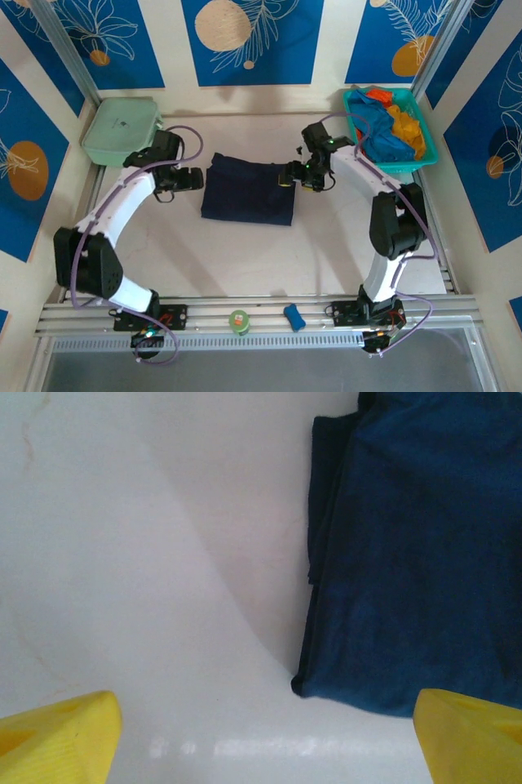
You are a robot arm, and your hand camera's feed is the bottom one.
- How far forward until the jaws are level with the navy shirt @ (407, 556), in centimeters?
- 13.3cm
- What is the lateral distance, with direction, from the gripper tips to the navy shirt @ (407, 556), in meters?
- Right by 0.096m
